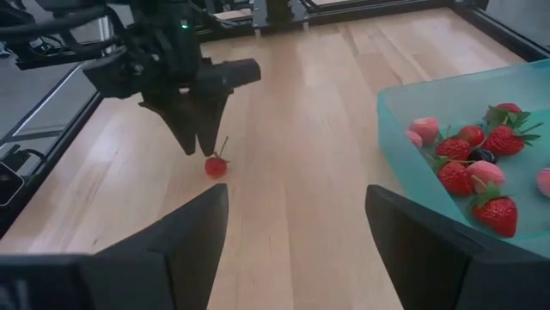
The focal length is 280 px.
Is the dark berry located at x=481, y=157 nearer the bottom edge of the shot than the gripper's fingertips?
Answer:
No.
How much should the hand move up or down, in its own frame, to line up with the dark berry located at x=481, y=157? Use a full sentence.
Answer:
The gripper's vertical error to the dark berry located at x=481, y=157, expressed in its own frame, is 4.5cm down.
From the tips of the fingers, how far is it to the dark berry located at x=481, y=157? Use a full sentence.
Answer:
Measured from the fingertips, the dark berry located at x=481, y=157 is 26.2cm away.
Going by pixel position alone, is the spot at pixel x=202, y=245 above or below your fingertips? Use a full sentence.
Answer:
In the image, the spot at pixel x=202, y=245 is below the fingertips.
